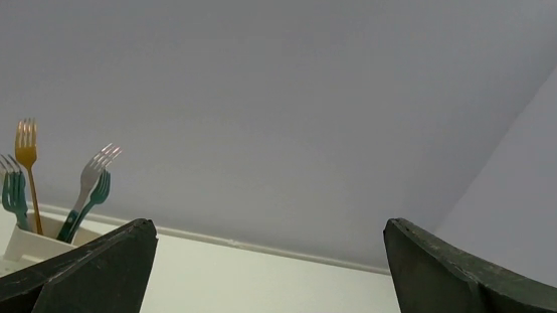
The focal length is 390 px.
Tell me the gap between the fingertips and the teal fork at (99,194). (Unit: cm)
41.4
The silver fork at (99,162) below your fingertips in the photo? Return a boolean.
False
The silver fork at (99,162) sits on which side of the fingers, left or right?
left
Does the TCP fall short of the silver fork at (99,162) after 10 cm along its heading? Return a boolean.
True
